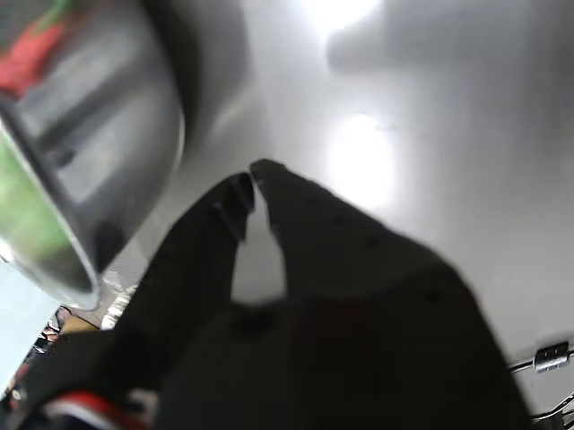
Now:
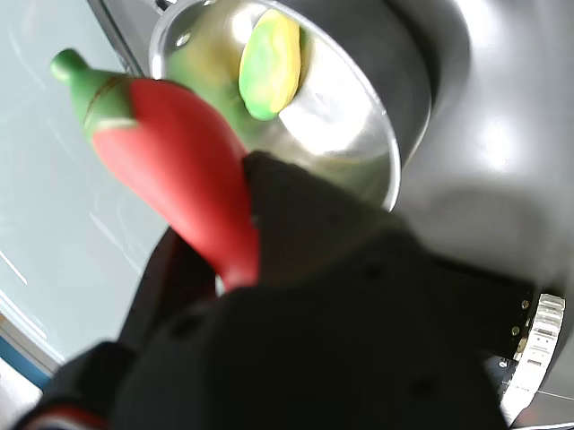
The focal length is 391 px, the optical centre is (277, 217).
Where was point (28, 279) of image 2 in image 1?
out of view
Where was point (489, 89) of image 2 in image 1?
[272, 95]
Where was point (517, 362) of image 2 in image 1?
out of view
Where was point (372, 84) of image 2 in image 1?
[9, 126]
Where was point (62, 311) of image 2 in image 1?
out of view
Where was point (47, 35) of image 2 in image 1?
out of view
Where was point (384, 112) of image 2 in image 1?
[30, 167]
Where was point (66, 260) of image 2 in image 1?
out of view
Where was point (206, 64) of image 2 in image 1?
out of view
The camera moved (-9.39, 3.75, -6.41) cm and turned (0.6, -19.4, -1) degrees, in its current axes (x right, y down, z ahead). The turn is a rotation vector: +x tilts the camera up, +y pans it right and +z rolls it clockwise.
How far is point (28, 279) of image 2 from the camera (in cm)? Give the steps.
In image 1: out of view, so can't triangulate
Depth by eye ≈ 46.7 cm
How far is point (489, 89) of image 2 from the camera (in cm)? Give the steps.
In image 1: (272, 95)
Lens distortion: too large to triangulate
Depth by eye ≈ 22.6 cm
